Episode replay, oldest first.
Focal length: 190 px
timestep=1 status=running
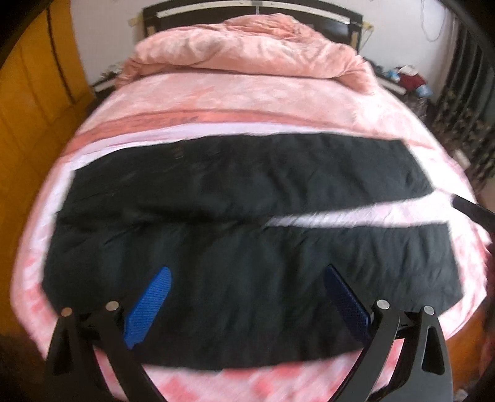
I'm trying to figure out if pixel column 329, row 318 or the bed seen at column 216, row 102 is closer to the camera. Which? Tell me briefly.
Should be pixel column 329, row 318.

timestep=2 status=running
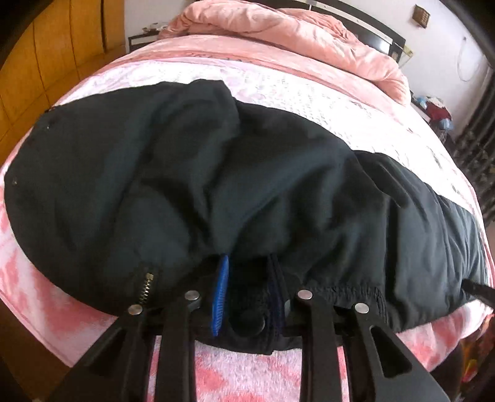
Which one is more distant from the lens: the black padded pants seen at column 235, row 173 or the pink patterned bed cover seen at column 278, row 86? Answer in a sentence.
The pink patterned bed cover is more distant.

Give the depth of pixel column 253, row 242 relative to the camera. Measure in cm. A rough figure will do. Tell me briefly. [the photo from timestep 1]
27 cm or so.

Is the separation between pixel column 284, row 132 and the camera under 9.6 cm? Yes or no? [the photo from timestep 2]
no

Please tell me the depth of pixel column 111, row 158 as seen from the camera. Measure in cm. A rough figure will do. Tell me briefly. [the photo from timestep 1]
Depth: 36 cm.

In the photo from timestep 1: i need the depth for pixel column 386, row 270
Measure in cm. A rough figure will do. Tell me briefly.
Depth: 25 cm.

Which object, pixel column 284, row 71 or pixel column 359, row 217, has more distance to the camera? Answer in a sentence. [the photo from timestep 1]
Pixel column 284, row 71 sits farther back.

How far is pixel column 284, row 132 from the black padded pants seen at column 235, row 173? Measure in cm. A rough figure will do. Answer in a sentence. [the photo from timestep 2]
It's about 7 cm.

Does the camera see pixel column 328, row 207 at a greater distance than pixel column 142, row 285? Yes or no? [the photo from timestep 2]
yes

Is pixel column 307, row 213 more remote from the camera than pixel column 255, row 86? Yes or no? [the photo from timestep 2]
no

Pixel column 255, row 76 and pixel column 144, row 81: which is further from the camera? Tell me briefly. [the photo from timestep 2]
Pixel column 255, row 76, I'd say.

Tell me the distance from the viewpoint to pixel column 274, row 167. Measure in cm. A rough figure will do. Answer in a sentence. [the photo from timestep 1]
Pixel column 274, row 167 sits about 34 cm away.

